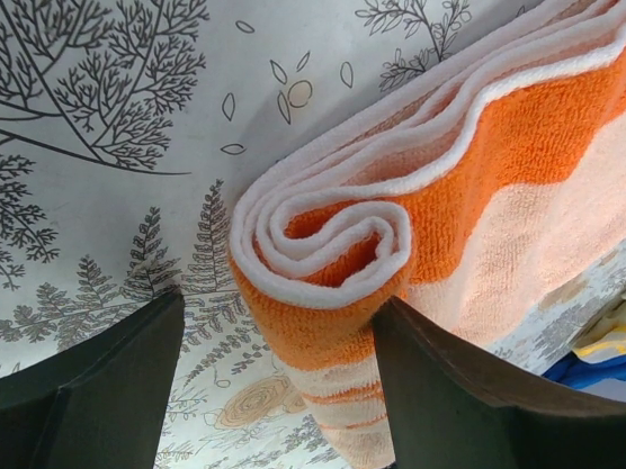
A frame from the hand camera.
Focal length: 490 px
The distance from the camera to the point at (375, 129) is 13 cm.
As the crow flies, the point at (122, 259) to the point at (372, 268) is 7 cm.
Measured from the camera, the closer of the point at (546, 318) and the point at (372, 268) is the point at (372, 268).
